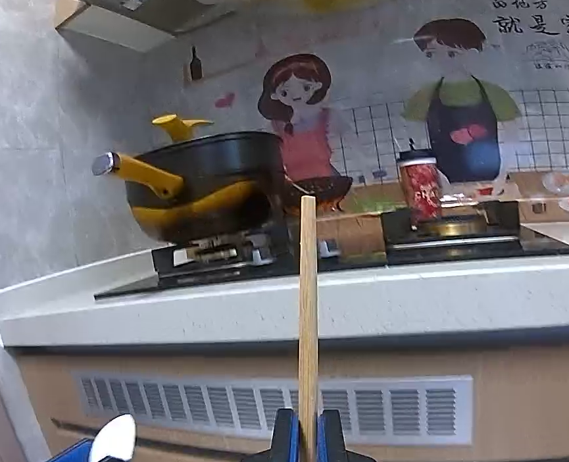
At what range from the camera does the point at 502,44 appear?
77.9 cm

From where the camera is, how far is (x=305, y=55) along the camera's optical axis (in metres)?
0.969

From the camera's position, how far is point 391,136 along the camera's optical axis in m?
0.905

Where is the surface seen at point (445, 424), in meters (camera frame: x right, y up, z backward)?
(0.165, -0.192, -0.356)

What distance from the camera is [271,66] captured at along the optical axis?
3.304ft

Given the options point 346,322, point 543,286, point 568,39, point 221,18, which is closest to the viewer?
point 543,286

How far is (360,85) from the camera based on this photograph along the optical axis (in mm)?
923

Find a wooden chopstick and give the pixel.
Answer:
(308, 396)

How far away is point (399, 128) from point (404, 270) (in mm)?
622

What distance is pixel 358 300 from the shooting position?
14.16 inches

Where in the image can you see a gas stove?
[336, 258]

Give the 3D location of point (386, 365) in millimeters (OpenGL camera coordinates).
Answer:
(102, -132, -379)

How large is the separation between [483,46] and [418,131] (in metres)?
0.273

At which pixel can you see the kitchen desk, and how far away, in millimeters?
[441, 297], 330 millimeters

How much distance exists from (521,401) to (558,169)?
2.148ft

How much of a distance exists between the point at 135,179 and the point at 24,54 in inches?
23.26

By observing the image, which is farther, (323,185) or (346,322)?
(323,185)

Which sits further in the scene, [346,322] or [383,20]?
[383,20]

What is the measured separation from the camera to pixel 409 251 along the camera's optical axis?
519 millimetres

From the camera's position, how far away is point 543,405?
12.39 inches
